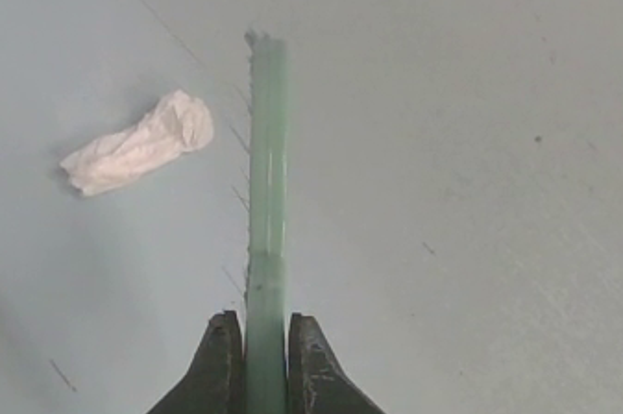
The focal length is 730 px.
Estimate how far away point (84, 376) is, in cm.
44.1
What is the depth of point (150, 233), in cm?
45.7
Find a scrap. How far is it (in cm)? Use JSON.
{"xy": [139, 145], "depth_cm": 46.6}
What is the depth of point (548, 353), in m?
0.449
